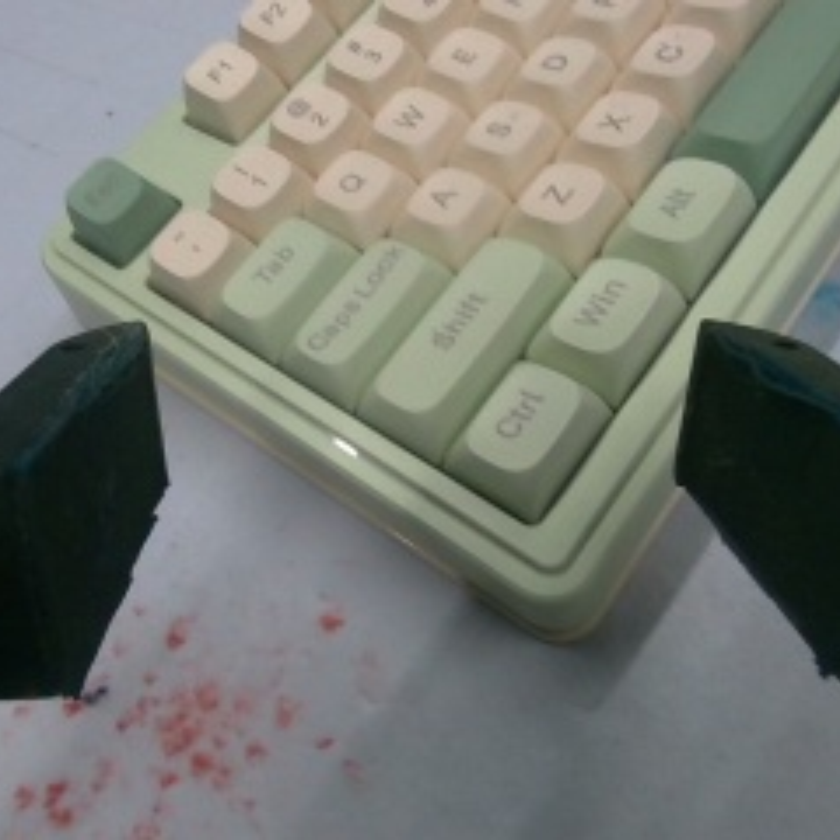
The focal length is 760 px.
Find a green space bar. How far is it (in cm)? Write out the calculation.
Location: (761, 117)
Edge pixels: (750, 50), (830, 108)
Size in the image = √((830 - 750)² + (108 - 50)²) = 99 px
Real size ≈ 1.8 cm
Depth = focal length · real size / size in the image = 760 · 1.8 / 99 = 13.8 cm
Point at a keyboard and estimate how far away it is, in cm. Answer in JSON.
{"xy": [439, 204], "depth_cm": 14.0}
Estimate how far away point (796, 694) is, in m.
0.115
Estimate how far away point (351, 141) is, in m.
0.156
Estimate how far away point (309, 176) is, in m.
0.155
